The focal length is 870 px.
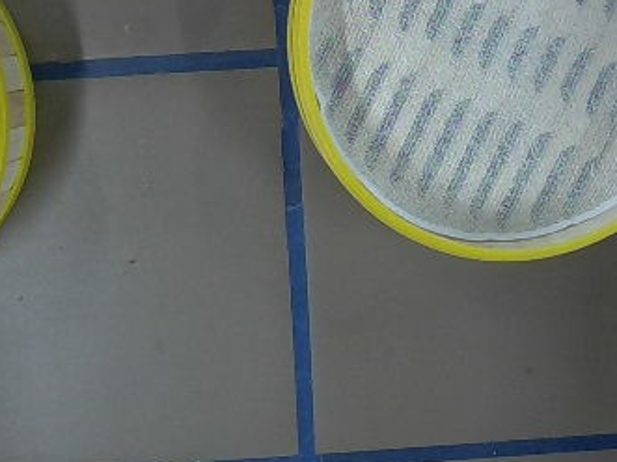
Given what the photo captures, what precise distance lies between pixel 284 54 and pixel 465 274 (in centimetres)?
16.4

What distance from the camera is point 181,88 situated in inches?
18.70

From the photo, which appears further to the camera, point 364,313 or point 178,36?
point 364,313

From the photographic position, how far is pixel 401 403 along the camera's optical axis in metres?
0.519

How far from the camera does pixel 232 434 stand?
517 mm

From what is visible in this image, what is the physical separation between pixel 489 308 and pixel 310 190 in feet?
0.414

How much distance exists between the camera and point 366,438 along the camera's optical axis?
52.2 cm

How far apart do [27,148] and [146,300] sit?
109 mm

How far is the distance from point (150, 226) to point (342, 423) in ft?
0.535

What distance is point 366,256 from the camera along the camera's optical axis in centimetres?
50.1

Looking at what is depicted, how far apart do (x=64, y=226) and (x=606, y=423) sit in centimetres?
34.0

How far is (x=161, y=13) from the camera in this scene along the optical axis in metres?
0.466

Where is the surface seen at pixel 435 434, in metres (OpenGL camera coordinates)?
(0.076, -0.122, -0.524)

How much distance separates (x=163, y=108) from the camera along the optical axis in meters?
0.477

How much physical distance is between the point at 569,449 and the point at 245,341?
206mm

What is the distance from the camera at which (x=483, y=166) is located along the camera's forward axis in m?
0.468

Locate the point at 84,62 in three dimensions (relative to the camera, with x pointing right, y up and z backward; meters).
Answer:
(-0.122, 0.092, -0.469)

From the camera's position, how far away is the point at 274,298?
0.502 metres

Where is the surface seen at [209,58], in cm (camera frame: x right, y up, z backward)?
(-5.4, 9.5, -47.3)

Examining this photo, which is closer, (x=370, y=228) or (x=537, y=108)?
(x=537, y=108)

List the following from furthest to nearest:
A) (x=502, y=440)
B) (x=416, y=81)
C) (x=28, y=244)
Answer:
(x=502, y=440) > (x=28, y=244) > (x=416, y=81)

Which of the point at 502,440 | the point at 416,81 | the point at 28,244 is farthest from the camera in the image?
the point at 502,440
